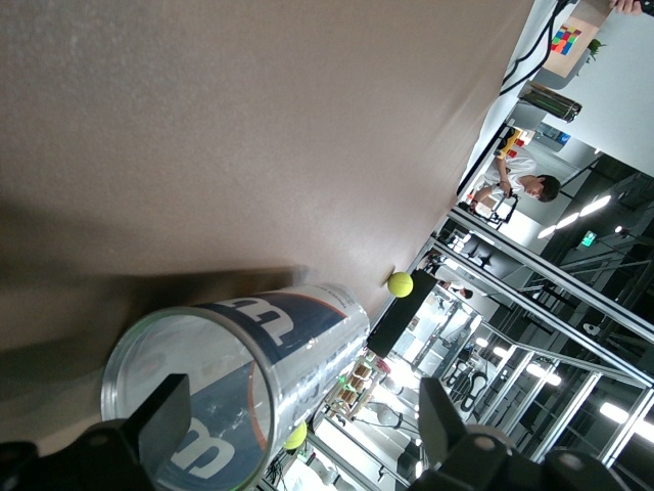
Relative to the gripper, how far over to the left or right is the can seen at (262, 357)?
15 millimetres to the left to line up with the can seen at (262, 357).
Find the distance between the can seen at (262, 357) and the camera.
Roughly 148 millimetres.
